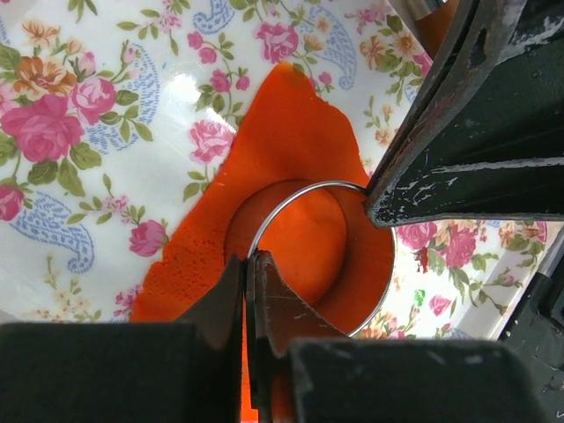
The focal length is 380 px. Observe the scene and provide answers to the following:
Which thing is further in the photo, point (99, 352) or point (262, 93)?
point (262, 93)

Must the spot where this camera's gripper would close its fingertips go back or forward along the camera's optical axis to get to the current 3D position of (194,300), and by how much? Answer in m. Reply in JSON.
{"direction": "forward", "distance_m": 0.020}

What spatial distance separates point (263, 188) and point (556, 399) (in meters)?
0.296

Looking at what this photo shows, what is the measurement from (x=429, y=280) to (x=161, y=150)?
6.78 inches

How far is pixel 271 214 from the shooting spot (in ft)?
0.482

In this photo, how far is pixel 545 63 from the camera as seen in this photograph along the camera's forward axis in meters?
0.088

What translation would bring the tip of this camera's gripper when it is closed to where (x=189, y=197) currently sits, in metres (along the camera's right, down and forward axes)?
(-0.028, -0.025, 0.013)

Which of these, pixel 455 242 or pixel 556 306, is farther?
pixel 556 306

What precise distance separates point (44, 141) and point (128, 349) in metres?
0.133

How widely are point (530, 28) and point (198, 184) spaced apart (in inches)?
4.81

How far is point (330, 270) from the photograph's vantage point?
0.630ft

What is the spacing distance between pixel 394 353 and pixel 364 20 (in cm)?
19.0

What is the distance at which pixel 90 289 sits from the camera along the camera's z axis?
5.89 inches

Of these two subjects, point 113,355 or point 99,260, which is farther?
point 99,260

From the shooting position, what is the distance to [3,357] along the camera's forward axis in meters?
0.031

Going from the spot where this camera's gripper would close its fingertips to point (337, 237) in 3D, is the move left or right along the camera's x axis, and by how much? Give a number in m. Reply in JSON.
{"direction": "right", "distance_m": 0.039}

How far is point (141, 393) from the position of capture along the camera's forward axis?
0.030 metres

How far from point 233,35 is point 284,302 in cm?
11.9

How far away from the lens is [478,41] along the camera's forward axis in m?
0.092

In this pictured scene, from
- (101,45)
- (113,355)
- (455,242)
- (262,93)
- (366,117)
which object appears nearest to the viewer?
(113,355)

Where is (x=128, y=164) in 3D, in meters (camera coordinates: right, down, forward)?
(-0.062, -0.019, 0.149)

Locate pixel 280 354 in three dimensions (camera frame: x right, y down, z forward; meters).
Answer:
(0.000, 0.016, 0.042)

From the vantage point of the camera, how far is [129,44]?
0.469ft

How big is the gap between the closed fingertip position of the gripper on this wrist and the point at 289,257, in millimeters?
37

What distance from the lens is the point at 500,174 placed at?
4.70 inches

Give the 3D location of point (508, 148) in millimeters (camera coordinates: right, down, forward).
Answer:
(63, -18, 112)

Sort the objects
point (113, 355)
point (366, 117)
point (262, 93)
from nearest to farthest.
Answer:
point (113, 355) < point (262, 93) < point (366, 117)
